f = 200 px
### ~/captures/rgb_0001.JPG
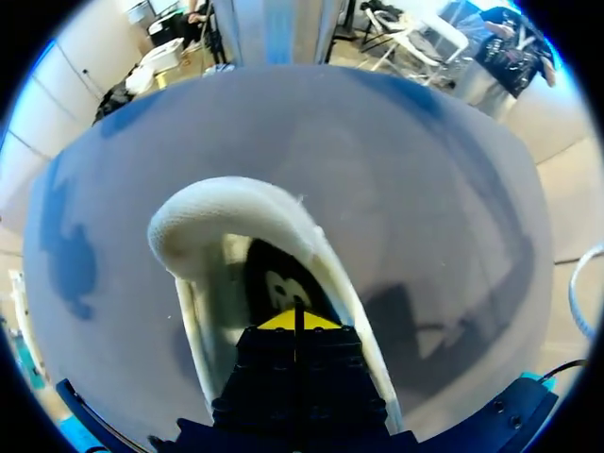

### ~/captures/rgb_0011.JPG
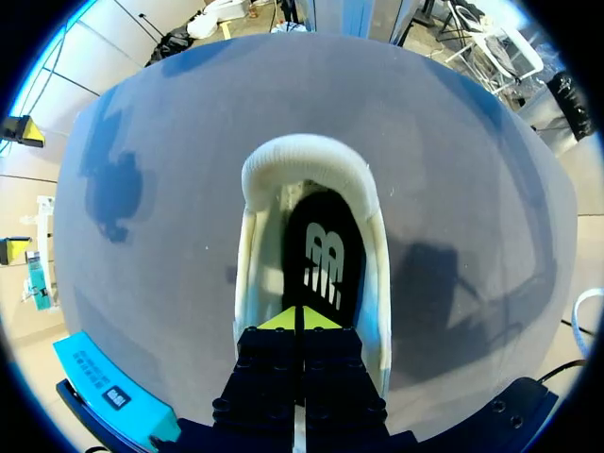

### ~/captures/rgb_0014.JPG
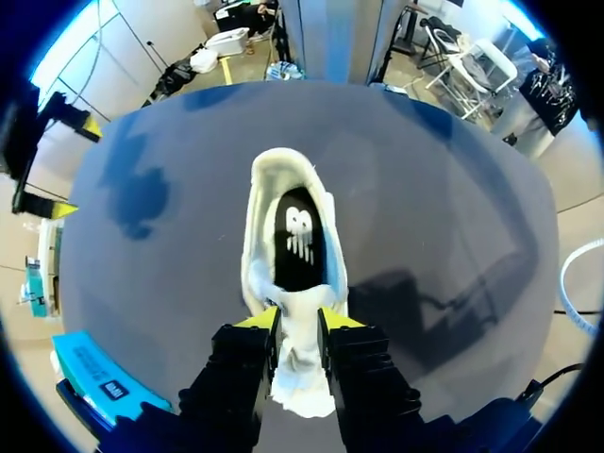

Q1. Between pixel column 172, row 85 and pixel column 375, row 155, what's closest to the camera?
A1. The nearer one is pixel column 375, row 155.

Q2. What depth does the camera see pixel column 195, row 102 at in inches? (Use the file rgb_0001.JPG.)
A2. Around 7.2 inches.

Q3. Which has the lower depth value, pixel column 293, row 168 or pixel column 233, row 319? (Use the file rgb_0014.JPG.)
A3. Pixel column 293, row 168 is the nearer one.

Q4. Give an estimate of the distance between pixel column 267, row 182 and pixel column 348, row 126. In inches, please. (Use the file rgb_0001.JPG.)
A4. I get 4.2 inches.

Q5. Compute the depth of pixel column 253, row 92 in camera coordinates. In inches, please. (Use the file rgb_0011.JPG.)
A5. Its depth is about 7.0 inches.

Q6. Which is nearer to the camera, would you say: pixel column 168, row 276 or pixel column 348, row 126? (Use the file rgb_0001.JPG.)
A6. pixel column 168, row 276

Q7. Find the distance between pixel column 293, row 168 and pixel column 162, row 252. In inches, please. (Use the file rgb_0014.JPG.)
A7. Roughly 9.9 inches in a straight line.

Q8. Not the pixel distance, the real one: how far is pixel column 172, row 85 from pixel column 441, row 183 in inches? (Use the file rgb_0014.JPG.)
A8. About 91.8 inches.

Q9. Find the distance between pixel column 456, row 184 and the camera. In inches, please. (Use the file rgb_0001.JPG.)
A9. Looks like 7.3 inches.

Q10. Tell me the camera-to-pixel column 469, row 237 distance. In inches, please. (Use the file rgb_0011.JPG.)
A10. About 6.2 inches.

